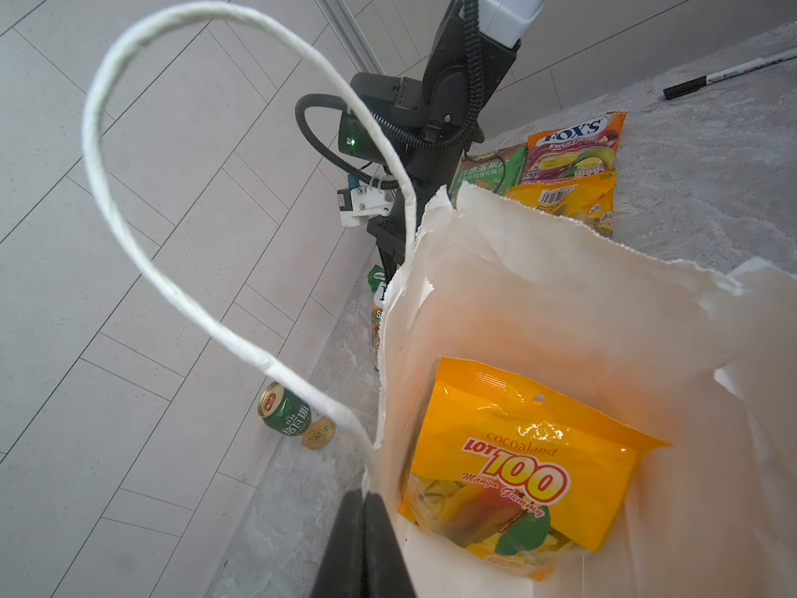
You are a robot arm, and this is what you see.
Suppose a leash fixed at the camera lets a toy go as far as the wide yellow packet near (523, 467) at most. Could the toy get to the orange mango packet near (567, 184)?
[A] yes [B] no
B
Which half of the photo would you search to find the wide yellow packet near (523, 467), right or left?
[A] left [B] right
B
If a portrait-mode effect kept the foreground crisp and blurred the background, which of the orange mango packet near (567, 184) or the wide yellow packet near (523, 467) would end up blurrier?
[A] the orange mango packet [B] the wide yellow packet
A
Going by the picture, should the orange mango packet near (567, 184) be shifted right or left to make it more off-centre?
[A] right [B] left
A
